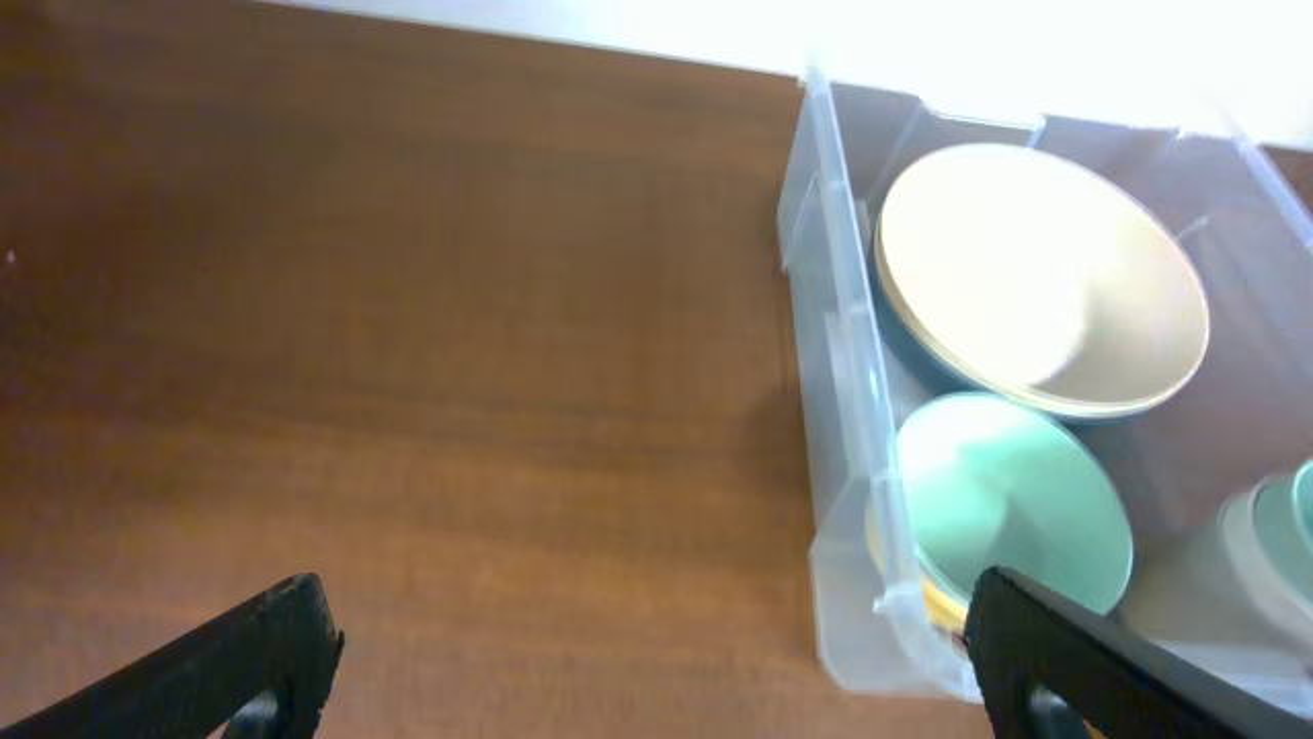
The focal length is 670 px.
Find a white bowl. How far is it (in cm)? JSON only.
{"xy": [1037, 276], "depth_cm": 46.6}
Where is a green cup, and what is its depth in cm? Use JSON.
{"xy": [1014, 506], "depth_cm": 37.7}
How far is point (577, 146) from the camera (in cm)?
53.4
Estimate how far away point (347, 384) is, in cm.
39.3
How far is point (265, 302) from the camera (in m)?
0.417
